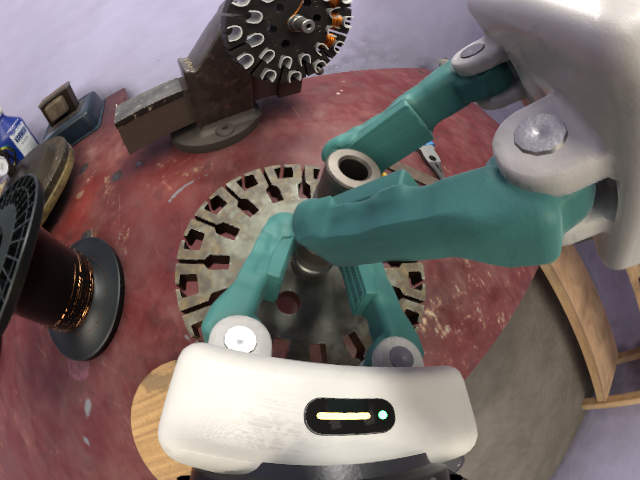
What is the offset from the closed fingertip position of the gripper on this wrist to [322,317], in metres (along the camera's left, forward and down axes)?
(-0.002, 0.005, 0.043)

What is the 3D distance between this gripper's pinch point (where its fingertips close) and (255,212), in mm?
59

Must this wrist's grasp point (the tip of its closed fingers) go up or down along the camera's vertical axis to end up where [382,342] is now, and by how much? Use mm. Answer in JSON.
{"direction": "down", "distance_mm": 34}

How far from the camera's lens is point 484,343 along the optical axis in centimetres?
22.4

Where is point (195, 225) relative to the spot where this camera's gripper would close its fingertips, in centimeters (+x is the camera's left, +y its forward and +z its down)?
(7.7, 1.3, -0.9)

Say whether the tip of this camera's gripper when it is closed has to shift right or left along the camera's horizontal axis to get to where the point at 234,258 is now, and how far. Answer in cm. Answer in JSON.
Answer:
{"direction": "left", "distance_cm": 4.8}

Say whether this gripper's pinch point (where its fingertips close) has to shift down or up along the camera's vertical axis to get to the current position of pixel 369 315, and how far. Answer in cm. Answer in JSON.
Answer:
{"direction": "down", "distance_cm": 3.1}

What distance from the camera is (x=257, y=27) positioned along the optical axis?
160mm

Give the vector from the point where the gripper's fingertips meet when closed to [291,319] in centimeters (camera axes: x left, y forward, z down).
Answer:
(1.5, 0.1, 4.3)

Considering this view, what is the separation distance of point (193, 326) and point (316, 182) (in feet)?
0.412

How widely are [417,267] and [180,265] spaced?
15.1 centimetres

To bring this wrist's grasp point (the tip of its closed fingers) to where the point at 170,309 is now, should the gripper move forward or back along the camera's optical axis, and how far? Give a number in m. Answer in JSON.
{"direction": "forward", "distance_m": 0.085}

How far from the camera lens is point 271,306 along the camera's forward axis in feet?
0.409

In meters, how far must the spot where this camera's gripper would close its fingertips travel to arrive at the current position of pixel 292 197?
0.051

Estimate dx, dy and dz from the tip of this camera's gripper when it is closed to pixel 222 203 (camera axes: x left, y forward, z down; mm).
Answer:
(66, 32, -25)

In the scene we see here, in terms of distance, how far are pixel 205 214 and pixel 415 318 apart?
15.0 cm

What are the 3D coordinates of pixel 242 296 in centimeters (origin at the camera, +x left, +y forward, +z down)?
(2.5, 7.4, 1.8)

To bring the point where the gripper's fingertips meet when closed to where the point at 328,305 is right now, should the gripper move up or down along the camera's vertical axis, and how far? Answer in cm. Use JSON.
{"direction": "down", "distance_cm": 3.7}

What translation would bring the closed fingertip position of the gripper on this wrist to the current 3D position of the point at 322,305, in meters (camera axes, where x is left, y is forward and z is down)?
(-0.002, 0.008, 0.037)

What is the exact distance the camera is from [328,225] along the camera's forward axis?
6.2cm
